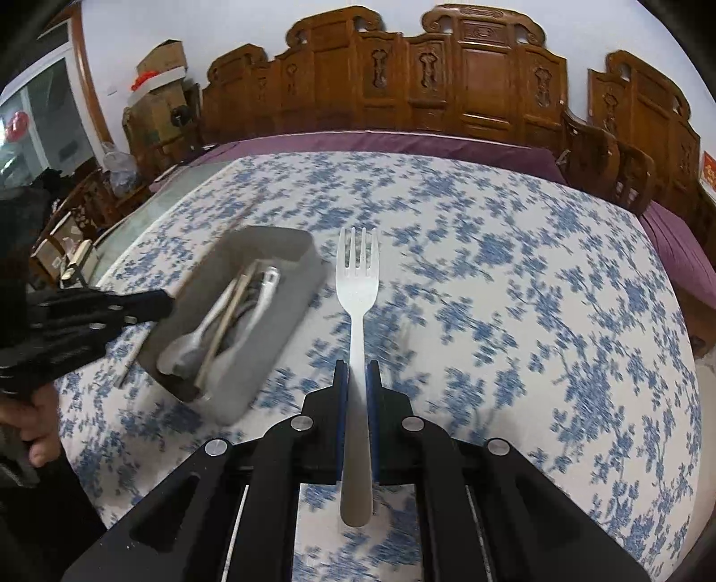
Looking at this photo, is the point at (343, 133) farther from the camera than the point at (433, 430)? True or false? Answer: True
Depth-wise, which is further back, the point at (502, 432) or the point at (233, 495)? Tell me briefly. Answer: The point at (502, 432) is more distant.
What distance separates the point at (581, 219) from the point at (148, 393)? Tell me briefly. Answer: 674 millimeters
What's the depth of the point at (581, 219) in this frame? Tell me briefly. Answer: It's roughly 338 millimeters from the lens.
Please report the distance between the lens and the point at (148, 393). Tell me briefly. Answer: Close to 236 millimeters.
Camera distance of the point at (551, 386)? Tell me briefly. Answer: 192 millimeters from the camera.
